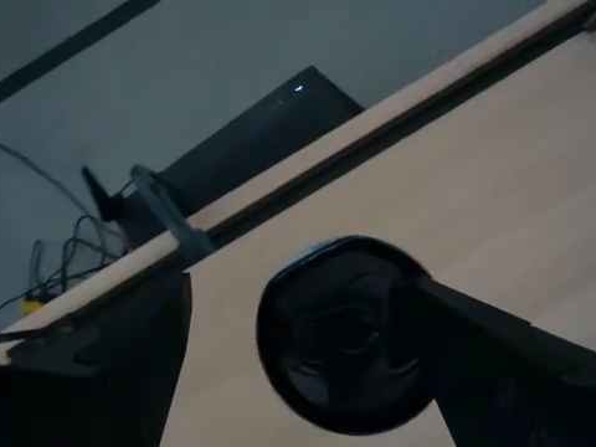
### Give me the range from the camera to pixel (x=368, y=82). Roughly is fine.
1220 millimeters

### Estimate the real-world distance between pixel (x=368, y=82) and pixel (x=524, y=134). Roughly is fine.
1014 millimeters

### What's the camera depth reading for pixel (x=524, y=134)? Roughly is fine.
274 millimeters

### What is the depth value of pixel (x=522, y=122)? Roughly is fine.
275 millimeters

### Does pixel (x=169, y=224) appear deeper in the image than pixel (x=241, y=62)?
no

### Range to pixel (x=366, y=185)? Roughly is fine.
275 millimeters

